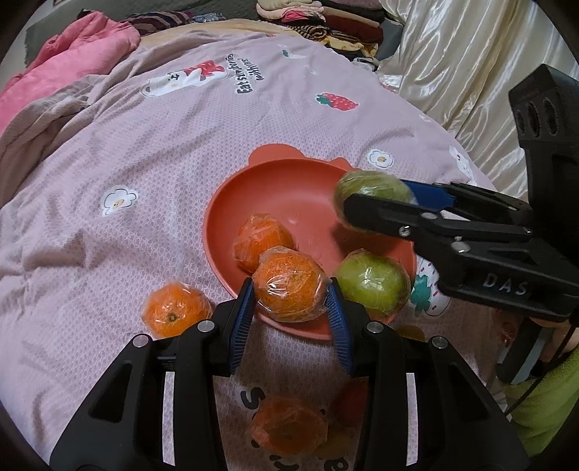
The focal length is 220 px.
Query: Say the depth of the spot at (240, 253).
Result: 135 millimetres, roughly.
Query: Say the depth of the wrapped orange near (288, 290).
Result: 101 millimetres, roughly.
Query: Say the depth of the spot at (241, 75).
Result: 315 millimetres, roughly.
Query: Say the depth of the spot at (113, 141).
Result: 173 millimetres, roughly.
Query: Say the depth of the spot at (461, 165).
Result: 295 millimetres, roughly.
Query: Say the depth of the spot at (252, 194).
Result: 172 millimetres, roughly.
